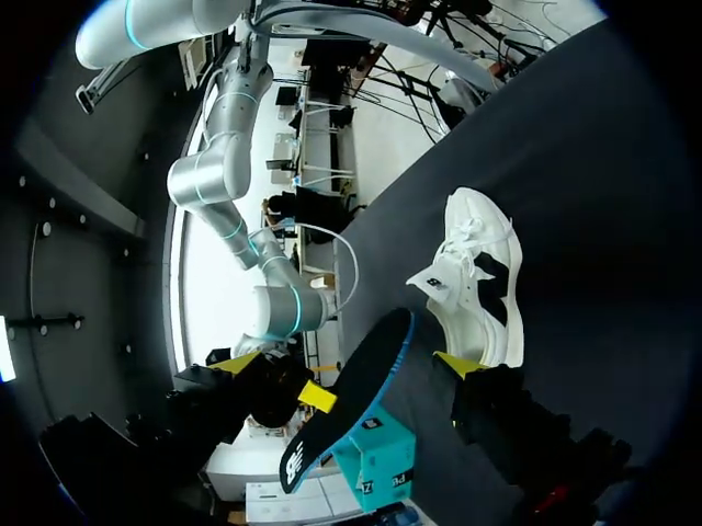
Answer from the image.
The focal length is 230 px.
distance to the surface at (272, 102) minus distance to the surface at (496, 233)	3.20 m
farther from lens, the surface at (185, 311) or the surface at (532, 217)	The surface at (185, 311)
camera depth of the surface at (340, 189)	3.57 m
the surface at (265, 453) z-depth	2.71 m
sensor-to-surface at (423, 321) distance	0.49 m
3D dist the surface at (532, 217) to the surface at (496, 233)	0.06 m
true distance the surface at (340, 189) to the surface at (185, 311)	3.07 m
